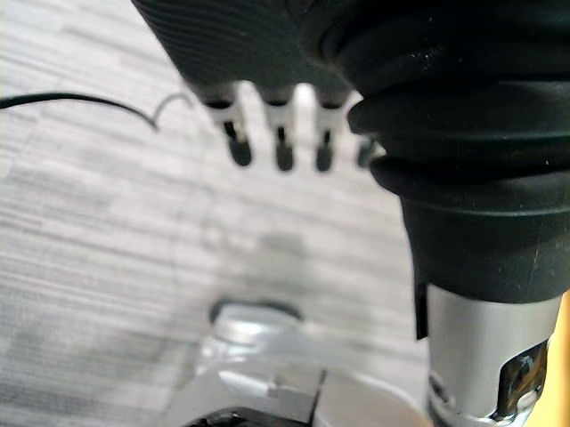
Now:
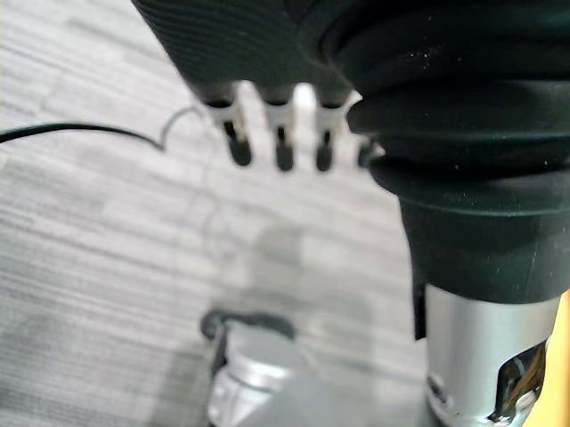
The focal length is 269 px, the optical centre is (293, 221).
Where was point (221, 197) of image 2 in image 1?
[222, 192]
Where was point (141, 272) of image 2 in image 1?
[148, 268]
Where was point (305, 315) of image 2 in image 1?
[310, 301]
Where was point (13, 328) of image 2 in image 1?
[27, 328]
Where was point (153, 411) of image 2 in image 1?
[169, 400]
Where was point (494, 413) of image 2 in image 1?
on the gripper
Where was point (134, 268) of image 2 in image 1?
[141, 264]
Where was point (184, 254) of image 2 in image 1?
[190, 249]
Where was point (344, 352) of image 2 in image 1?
[349, 335]
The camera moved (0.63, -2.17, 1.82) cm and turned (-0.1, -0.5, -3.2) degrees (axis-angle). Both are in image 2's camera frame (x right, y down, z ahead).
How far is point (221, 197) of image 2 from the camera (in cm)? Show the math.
Same point in image 1: (222, 192)
Lens distortion: small
Without the rotation = (222, 192) rotated by (0.1, 0.5, 3.2) degrees = (226, 188)
Shift in y = 188 - 197 = -9 px, too small to triangulate
Estimated depth ≈ 57.8 cm
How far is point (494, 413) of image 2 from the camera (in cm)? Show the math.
Same point in image 1: it moves with the camera, so can't triangulate
Estimated depth ≈ 7.4 cm
